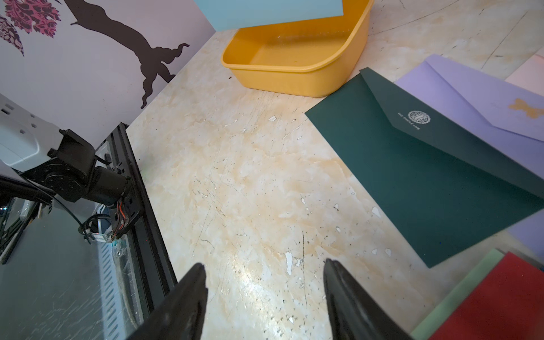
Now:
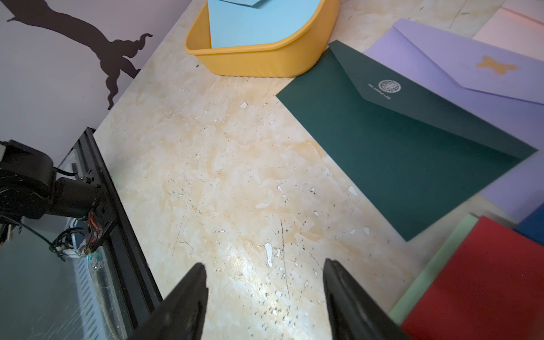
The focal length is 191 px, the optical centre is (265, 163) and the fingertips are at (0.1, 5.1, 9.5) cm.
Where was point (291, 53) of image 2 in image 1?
[321, 76]
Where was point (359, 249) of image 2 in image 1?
[379, 269]
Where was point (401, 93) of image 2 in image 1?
[430, 124]
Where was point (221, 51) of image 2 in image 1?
[255, 68]
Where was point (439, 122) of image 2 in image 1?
[468, 157]
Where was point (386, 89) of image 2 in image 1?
[416, 119]
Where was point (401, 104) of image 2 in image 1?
[431, 135]
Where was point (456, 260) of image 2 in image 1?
[479, 292]
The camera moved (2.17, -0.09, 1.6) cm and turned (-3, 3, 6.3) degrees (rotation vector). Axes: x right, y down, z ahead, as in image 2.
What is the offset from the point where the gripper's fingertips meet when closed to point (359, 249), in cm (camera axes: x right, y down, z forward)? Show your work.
Match in image 1: (379, 269)
Lens distortion: small
Without the rotation = (379, 269) rotated by (3, -3, -6.3) degrees = (373, 242)
Disparity in x = 373 - 359 = 14 px
Pixels from centre = 373 - 265 = 108 px
Depth = (focal length * move right - pixels from centre * move ahead) / disparity = (191 * 2.17 - 108 * 1.6) / 14 = (414.47 - 172.8) / 14 = 241.67 / 14 = 17.3 cm
Right of the camera ~ 8.5 cm
Down from the camera ~ 7.3 cm
Offset = (right, down, depth) - fingertips = (8.5, 7.3, 17.3) - (0.1, 5.1, 9.5) = (8.4, 2.2, 7.8) cm
Between the fingers? no
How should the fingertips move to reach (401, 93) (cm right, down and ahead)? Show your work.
Match in image 1: (430, 124)
Lens distortion: small
Without the rotation = (430, 124) rotated by (3, -3, -6.3) degrees = (410, 98)
Disparity in x = 410 - 401 = 9 px, too small to triangulate
Estimated depth ~ 19.3 cm
Right of the camera ~ 13.8 cm
Down from the camera ~ -6.6 cm
Offset = (right, down, depth) - fingertips = (13.8, -6.6, 19.3) - (0.1, 5.1, 9.5) = (13.7, -11.7, 9.8) cm
Between the fingers? no
